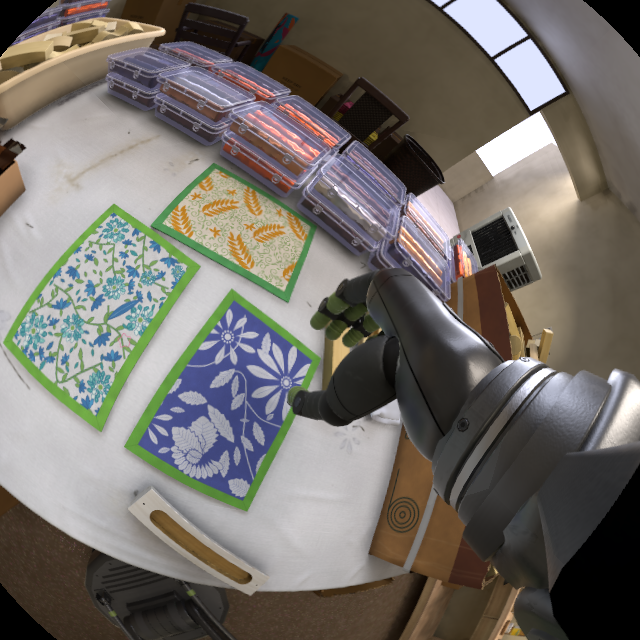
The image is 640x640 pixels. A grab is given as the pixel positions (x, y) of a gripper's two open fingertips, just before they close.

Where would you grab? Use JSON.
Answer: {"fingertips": [[184, 560], [218, 531]]}

